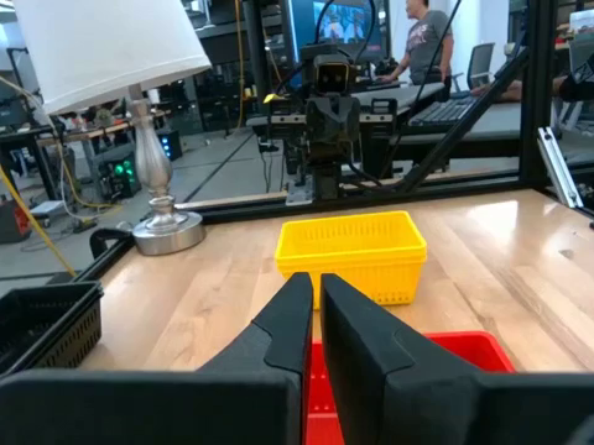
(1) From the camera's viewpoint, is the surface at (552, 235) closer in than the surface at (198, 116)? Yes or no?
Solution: Yes.
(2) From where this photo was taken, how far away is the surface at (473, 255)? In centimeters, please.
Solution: Approx. 51.9 cm.
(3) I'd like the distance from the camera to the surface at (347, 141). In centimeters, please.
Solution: Approx. 56.3 cm.
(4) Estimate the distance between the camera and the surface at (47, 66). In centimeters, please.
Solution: Approx. 51.3 cm.
